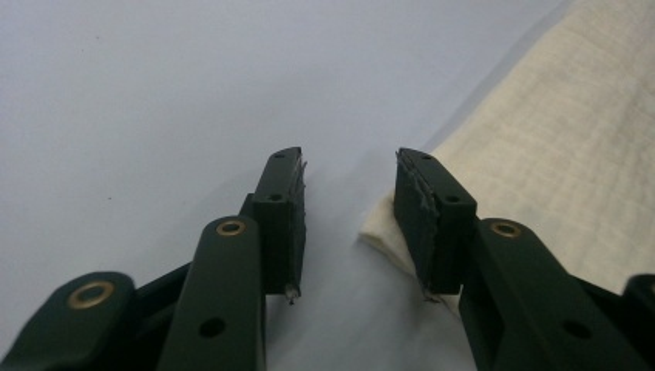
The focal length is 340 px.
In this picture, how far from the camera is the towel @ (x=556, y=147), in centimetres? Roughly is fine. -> Around 12 cm.
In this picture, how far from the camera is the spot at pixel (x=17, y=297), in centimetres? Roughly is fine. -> Around 9 cm.
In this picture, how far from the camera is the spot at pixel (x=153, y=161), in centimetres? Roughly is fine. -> Around 12 cm.
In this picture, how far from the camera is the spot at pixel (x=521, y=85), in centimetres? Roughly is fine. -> Around 14 cm.
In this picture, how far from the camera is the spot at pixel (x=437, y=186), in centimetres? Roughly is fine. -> Around 8 cm.
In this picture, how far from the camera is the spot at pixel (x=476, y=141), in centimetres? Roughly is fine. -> Around 12 cm.
